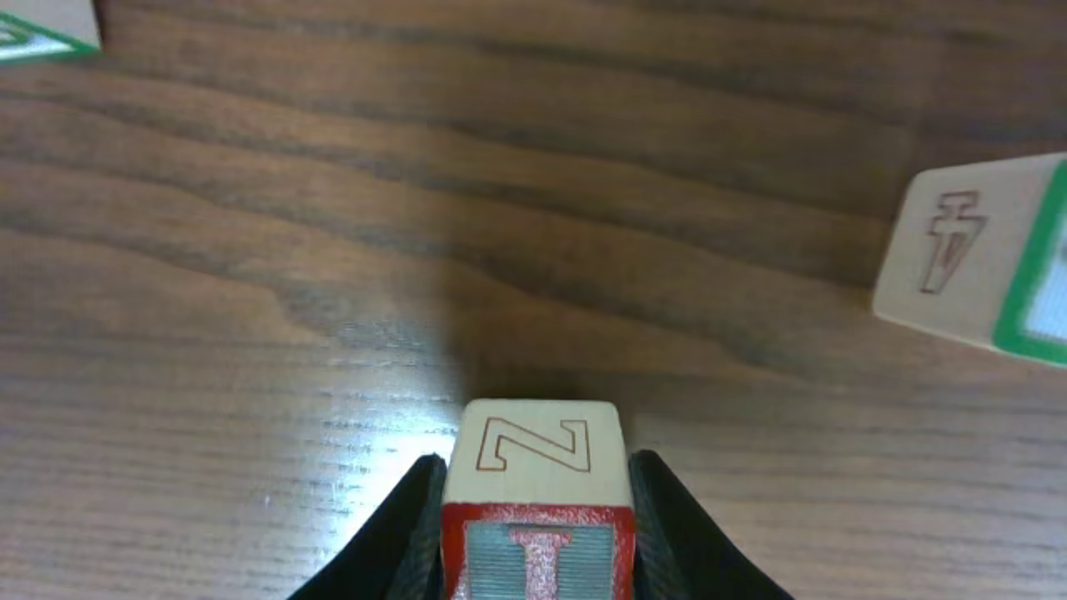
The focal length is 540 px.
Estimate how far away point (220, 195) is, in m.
0.111
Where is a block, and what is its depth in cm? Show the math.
Position in the image: (539, 500)
Edge pixels: (444, 500), (632, 500)
Apparent span = 632 - 444 = 188 px
Physical span: about 2.7 cm
Depth = focal length * physical span / apparent span = 540 * 2.7 / 188 = 7.8 cm
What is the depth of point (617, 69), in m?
0.104
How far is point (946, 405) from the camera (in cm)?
11.1
